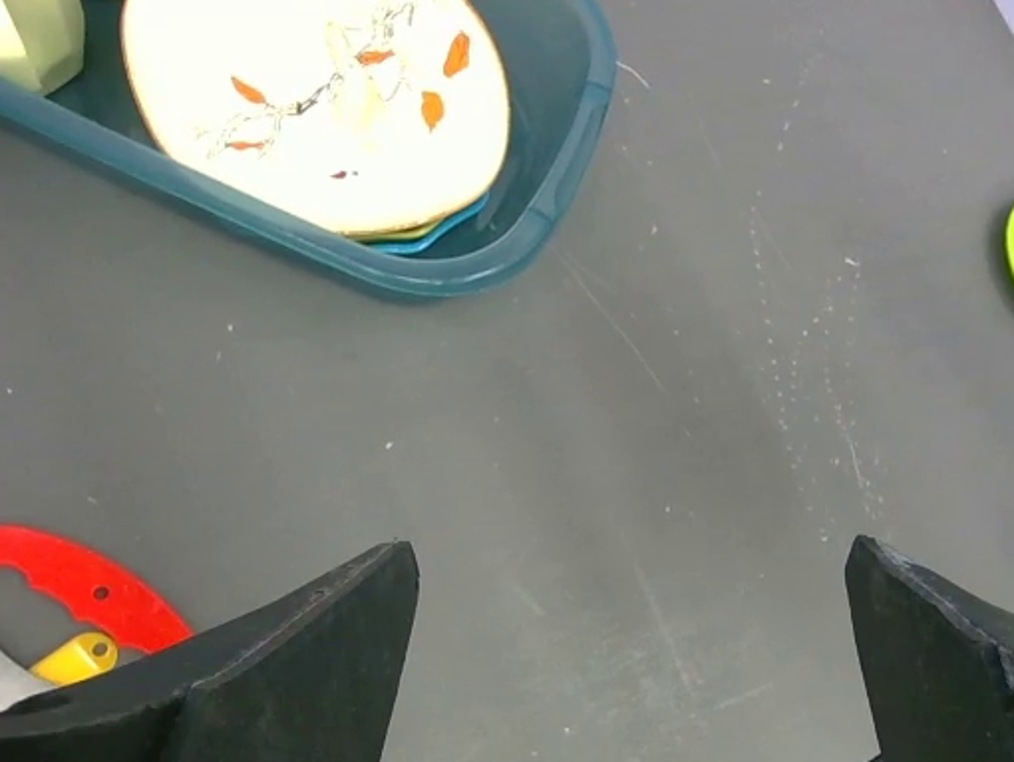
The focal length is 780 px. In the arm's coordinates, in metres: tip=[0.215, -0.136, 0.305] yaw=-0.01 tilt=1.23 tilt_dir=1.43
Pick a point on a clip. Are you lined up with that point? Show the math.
Clip: at (86, 583)
Going straight down, the gripper lands at: (447, 670)
Gap right in the picture ~ -0.173 m
Gap up in the picture ~ 0.034 m
Picture right, in the arm's axes = (cos(yaw), sin(yaw)) = (cos(-0.01), sin(-0.01)) = (1.000, -0.010)
Picture up, in the arm's axes = (-sin(yaw), cos(yaw)) = (0.010, 1.000)
Move = gap right * picture right + gap up * picture up = -0.173 * (1.000, -0.010) + 0.034 * (0.010, 1.000) = (-0.173, 0.036) m
Goal = tip + move = (0.215, -0.136) + (-0.173, 0.036) = (0.042, -0.100) m
Distance to move = sqrt((-0.173)**2 + 0.036**2) = 0.177 m
Lined up (within 0.02 m)? 0.177 >= 0.02, so no
